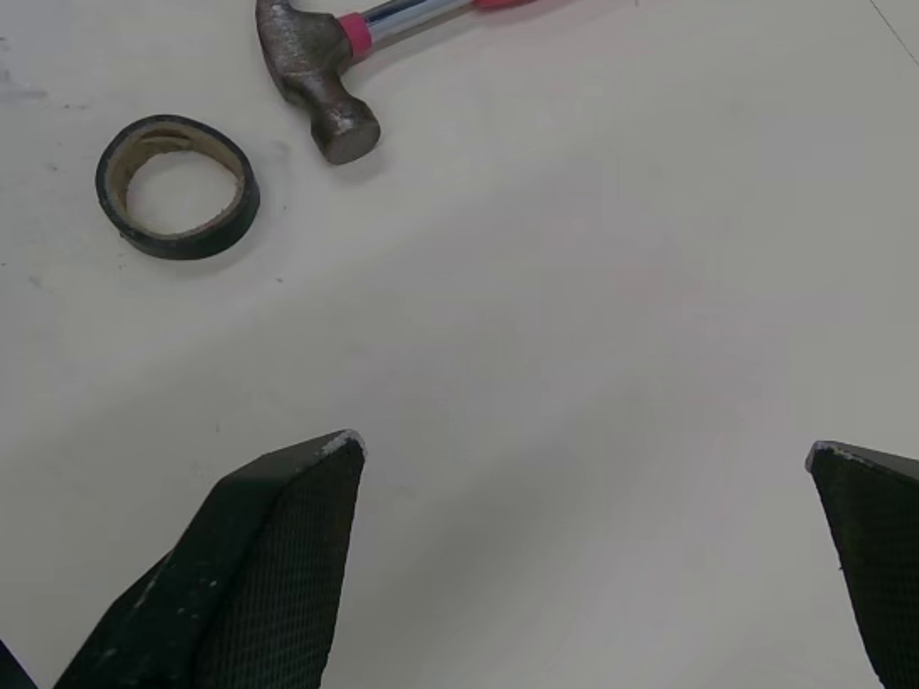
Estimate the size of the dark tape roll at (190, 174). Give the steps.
True span ≈ 4.3 cm
Endpoints: (126, 239), (226, 139)
Span in pixels = √((226 - 126)² + (239 - 139)²) = 141 px
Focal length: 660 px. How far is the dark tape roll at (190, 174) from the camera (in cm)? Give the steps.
Distance = focal length · true span / span in pixels = 660 · 4.3 / 141 = 20.1 cm
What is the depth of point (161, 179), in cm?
20.6
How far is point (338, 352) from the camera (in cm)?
21.1
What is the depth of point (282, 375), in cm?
20.6
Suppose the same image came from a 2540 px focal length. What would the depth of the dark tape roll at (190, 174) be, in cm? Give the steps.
Distance = focal length · true span / span in pixels = 2540 · 4.3 / 141 = 77.5 cm
